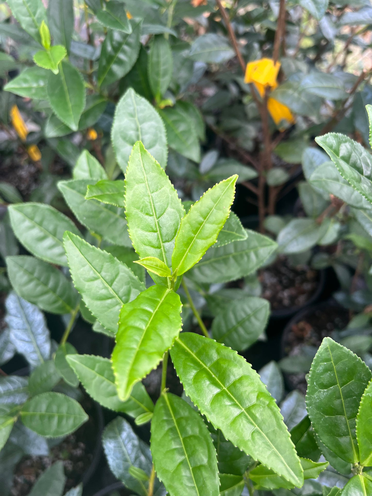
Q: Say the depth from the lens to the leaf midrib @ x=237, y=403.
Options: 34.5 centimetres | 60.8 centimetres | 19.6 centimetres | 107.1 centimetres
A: 19.6 centimetres
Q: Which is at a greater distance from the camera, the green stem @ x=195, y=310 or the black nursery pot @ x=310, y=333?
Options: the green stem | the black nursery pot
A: the black nursery pot
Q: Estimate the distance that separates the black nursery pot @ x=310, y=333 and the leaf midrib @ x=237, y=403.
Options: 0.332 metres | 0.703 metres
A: 0.332 metres
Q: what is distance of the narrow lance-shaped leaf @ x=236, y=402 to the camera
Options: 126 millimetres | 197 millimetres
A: 197 millimetres
